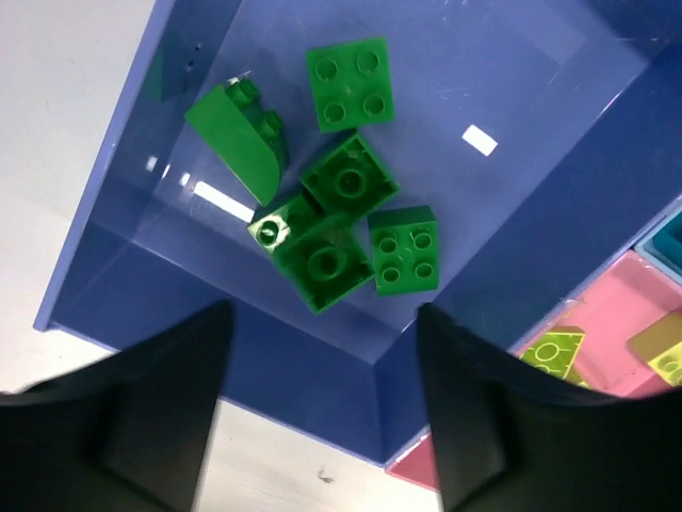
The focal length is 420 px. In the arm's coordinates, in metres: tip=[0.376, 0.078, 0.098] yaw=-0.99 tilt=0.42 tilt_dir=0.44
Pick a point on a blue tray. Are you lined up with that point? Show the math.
Blue tray: at (567, 84)
Spot straight below the gripper: (319, 264)
Offset right in the picture ~ 0.110 m
Offset up in the picture ~ 0.070 m
Picture right, in the arm's axes = (cos(yaw), sin(yaw)) = (cos(-0.99), sin(-0.99)) = (0.549, -0.836)
Picture up, in the arm's axes = (-sin(yaw), cos(yaw)) = (0.836, 0.549)
Move = offset right * picture right + offset up * picture up = 0.110 * (0.549, -0.836) + 0.070 * (0.836, 0.549) = (0.119, -0.054) m
Target = tip + move = (0.376, 0.078) + (0.119, -0.054) = (0.495, 0.024) m
Length of the move = sqrt(0.119**2 + (-0.054)**2) = 0.131 m
Lined up (within 0.02 m)? 0.131 >= 0.02, so no
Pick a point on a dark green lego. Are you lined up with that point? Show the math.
Dark green lego: at (348, 74)
Spot straight below the gripper: (319, 264)
Offset right in the picture ~ 0.013 m
Offset up in the picture ~ 0.075 m
Picture right, in the arm's axes = (cos(yaw), sin(yaw)) = (cos(-0.99), sin(-0.99)) = (0.549, -0.836)
Picture up, in the arm's axes = (-sin(yaw), cos(yaw)) = (0.836, 0.549)
Move = offset right * picture right + offset up * picture up = 0.013 * (0.549, -0.836) + 0.075 * (0.836, 0.549) = (0.070, 0.030) m
Target = tip + move = (0.376, 0.078) + (0.070, 0.030) = (0.446, 0.108) m
Length of the move = sqrt(0.070**2 + 0.030**2) = 0.076 m
Lined up (within 0.02 m)? 0.076 >= 0.02, so no
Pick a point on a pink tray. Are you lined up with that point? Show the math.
Pink tray: at (631, 296)
Spot straight below the gripper: (319, 264)
Offset right in the picture ~ 0.179 m
Offset up in the picture ~ -0.042 m
Picture right, in the arm's axes = (cos(yaw), sin(yaw)) = (cos(-0.99), sin(-0.99)) = (0.549, -0.836)
Picture up, in the arm's axes = (-sin(yaw), cos(yaw)) = (0.836, 0.549)
Move = offset right * picture right + offset up * picture up = 0.179 * (0.549, -0.836) + (-0.042) * (0.836, 0.549) = (0.063, -0.173) m
Target = tip + move = (0.376, 0.078) + (0.063, -0.173) = (0.439, -0.095) m
Length of the move = sqrt(0.063**2 + (-0.173)**2) = 0.184 m
Lined up (within 0.02 m)? 0.184 >= 0.02, so no
